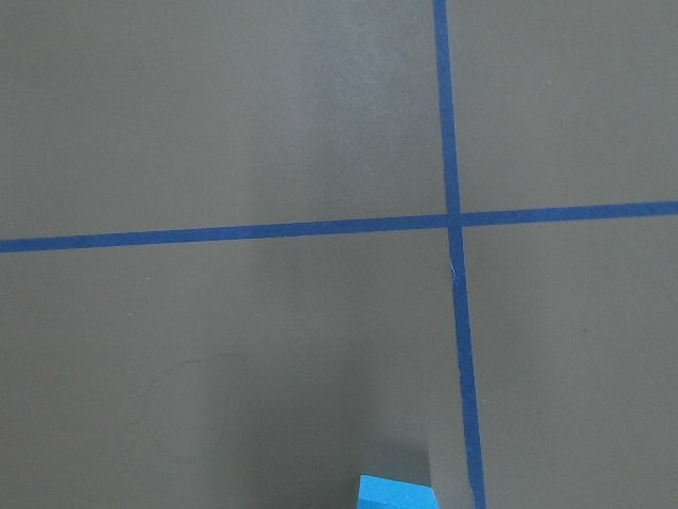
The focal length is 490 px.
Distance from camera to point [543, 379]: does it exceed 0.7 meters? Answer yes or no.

No.

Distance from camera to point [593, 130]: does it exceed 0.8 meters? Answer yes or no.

No.

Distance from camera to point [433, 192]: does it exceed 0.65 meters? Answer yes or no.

No.

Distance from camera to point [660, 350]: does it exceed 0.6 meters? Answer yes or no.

No.

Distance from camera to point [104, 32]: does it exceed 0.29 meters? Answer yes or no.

Yes.

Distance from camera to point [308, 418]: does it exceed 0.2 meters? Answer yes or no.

Yes.

